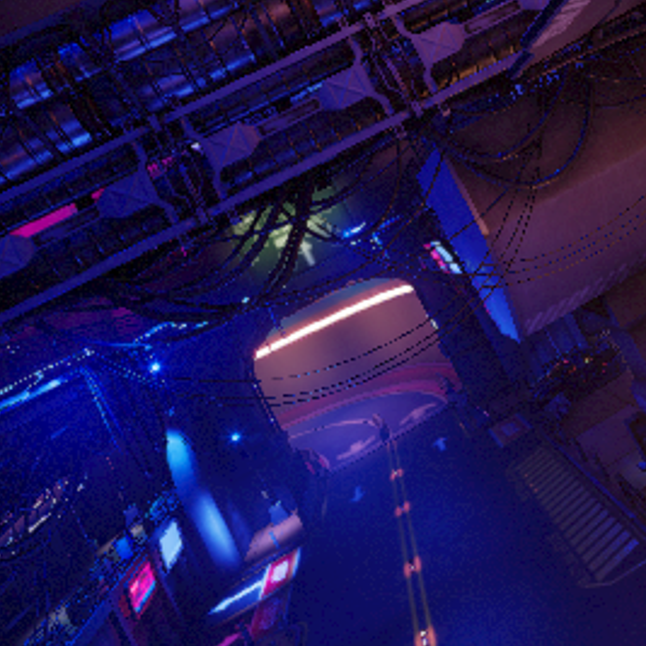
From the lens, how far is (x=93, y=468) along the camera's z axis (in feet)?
170

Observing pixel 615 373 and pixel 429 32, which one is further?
pixel 615 373

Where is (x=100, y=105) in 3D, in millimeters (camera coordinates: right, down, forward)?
(-4631, -4690, 16650)

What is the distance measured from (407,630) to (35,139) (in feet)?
68.8

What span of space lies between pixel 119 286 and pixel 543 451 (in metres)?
25.8

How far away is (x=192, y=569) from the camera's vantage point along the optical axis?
46310mm

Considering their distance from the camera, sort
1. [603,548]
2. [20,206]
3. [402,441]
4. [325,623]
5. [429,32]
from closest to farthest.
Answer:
[429,32] < [20,206] < [603,548] < [325,623] < [402,441]

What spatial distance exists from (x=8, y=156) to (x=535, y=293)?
45.3 feet

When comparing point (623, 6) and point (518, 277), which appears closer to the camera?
point (623, 6)

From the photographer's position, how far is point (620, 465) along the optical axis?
1202 inches

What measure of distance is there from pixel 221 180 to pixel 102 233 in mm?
2642

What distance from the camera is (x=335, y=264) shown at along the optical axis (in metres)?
51.9

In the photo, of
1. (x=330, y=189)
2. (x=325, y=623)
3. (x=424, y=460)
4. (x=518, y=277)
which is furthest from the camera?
(x=330, y=189)

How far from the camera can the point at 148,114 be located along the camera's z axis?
55.3ft

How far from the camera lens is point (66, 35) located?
51.5 ft

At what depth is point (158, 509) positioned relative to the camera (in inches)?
1787

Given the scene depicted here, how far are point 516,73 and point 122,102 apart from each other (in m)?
12.0

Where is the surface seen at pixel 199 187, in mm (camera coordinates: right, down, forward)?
(-2498, -2916, 16453)

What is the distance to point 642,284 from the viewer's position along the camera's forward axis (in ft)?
74.8

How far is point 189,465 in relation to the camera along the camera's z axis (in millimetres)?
47157

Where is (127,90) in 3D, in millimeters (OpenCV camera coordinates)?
(-4043, -4933, 16341)

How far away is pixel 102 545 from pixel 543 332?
28.6 meters

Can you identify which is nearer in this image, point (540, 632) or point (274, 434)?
point (540, 632)
